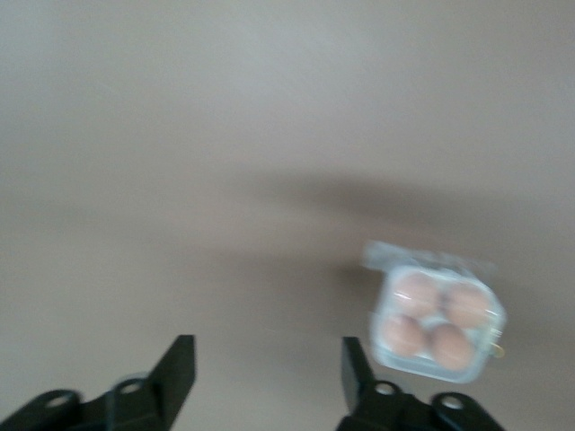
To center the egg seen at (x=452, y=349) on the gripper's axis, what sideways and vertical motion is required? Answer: Right: 0.166 m / down: 0.078 m.
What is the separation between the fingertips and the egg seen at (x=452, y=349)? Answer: Roughly 0.246 m.
